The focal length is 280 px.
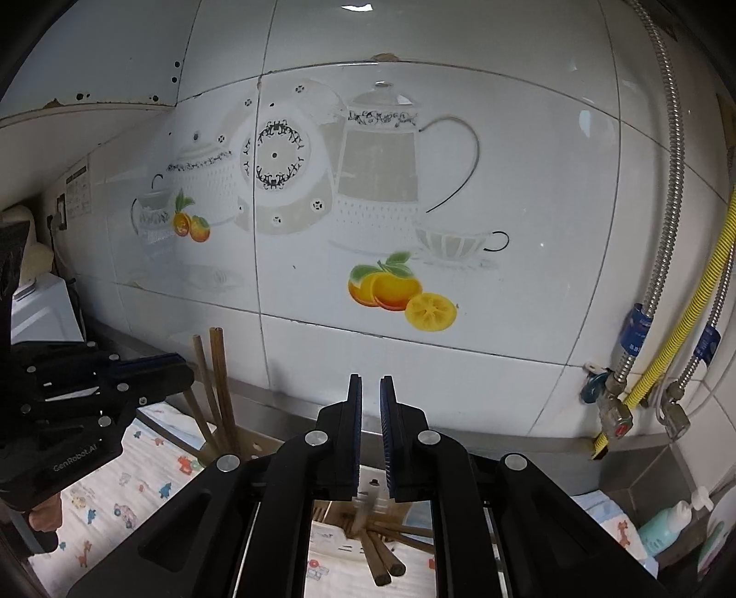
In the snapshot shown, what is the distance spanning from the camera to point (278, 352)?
31.0cm

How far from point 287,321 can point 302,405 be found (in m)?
0.110

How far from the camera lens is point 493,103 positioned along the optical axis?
0.522ft

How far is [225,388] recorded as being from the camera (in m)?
0.236

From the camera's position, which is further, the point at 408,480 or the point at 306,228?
the point at 306,228

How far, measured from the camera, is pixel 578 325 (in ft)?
0.712

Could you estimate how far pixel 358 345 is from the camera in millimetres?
281

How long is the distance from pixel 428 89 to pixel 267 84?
0.144 meters

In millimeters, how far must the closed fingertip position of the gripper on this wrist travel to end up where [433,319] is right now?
139

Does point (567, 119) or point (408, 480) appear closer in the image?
point (408, 480)

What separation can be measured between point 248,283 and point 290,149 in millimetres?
144

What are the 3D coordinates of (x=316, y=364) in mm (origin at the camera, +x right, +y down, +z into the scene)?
(-55, 56, 305)

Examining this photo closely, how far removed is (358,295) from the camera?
0.258m

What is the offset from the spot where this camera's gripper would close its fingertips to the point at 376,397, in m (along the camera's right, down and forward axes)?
(0.009, 0.057, 0.176)

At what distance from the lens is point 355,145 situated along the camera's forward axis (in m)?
0.200

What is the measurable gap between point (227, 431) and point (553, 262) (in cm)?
33.7

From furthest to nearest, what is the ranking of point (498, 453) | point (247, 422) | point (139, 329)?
point (139, 329) > point (247, 422) > point (498, 453)

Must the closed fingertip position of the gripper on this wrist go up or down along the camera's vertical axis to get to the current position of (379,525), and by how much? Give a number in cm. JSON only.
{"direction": "down", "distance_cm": 14.7}

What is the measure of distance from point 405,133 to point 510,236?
117 mm

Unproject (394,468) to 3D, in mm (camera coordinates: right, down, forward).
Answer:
(8, 44, 71)

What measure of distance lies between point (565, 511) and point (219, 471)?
0.089m

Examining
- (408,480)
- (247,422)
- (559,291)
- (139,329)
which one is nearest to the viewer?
(408,480)

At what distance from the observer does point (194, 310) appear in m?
0.319

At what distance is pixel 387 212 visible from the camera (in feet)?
0.720

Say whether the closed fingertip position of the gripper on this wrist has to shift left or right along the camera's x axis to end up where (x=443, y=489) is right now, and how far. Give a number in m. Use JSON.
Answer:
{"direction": "right", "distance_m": 0.017}

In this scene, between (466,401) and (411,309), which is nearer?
(411,309)

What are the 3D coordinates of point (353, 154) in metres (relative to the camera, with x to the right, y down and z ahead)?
(-0.011, -0.128, 0.204)
